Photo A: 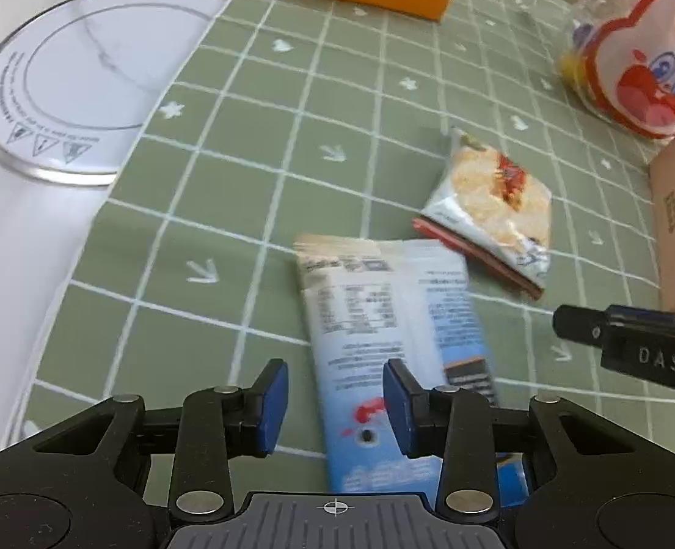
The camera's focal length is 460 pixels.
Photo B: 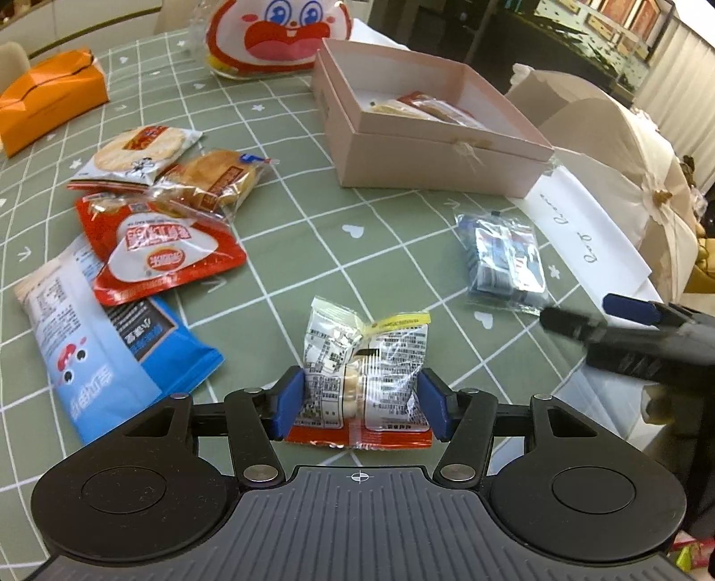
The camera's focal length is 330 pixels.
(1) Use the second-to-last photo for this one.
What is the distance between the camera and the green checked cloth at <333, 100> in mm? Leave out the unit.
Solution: 291
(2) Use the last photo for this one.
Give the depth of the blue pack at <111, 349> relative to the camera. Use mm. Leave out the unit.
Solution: 136
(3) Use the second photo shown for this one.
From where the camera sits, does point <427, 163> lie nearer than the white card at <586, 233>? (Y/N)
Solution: Y
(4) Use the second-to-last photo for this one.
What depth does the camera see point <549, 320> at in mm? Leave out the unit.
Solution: 249
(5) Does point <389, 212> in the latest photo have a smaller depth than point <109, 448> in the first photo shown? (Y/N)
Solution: N
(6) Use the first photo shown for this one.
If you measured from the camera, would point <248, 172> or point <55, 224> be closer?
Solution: point <55, 224>
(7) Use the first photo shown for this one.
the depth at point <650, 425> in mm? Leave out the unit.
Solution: 231
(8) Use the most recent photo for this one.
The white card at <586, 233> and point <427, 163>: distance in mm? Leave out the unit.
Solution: 213
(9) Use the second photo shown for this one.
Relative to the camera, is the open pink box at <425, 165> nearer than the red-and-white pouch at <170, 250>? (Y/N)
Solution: N
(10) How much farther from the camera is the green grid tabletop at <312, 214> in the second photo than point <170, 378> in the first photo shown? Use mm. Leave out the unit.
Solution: 54
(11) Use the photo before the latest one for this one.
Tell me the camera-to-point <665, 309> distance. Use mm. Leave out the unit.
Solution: 283
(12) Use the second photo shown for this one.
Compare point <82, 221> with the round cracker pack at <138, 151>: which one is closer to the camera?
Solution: point <82, 221>
